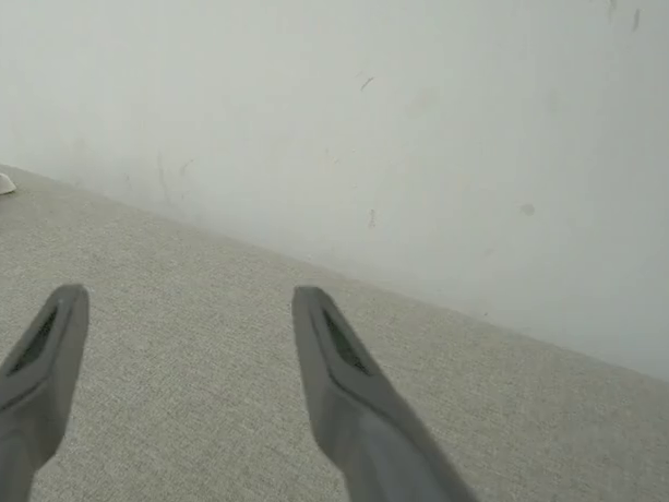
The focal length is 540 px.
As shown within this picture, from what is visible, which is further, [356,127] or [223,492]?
[356,127]

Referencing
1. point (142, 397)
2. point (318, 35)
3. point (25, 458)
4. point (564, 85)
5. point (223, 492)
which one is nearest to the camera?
point (25, 458)

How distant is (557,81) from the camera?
43.9 cm

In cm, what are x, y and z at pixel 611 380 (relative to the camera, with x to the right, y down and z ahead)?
(16.6, 8.0, 38.5)

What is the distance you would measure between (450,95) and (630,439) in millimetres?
273

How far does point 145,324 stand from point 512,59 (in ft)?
1.097

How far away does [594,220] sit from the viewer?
1.561 feet

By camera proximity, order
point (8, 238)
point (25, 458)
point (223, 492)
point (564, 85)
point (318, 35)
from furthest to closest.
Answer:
point (318, 35) > point (564, 85) > point (8, 238) > point (223, 492) > point (25, 458)

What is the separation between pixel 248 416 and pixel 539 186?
317mm

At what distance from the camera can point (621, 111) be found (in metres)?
0.434

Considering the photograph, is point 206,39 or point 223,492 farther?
point 206,39

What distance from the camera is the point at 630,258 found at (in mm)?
478

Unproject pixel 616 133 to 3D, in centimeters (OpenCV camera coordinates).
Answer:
(19.7, -8.5, 44.2)

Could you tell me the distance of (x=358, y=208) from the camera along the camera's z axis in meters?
0.548

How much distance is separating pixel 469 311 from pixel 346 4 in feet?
0.983

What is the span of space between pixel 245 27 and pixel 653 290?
15.93 inches

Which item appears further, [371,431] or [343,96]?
[343,96]

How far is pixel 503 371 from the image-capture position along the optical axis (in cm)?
36.1

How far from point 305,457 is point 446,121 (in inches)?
12.56

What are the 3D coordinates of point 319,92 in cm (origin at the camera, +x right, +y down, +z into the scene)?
(-1.5, -14.7, 50.9)

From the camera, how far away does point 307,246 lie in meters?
0.589

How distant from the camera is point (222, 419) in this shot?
0.267 metres

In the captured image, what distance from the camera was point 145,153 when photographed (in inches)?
24.54
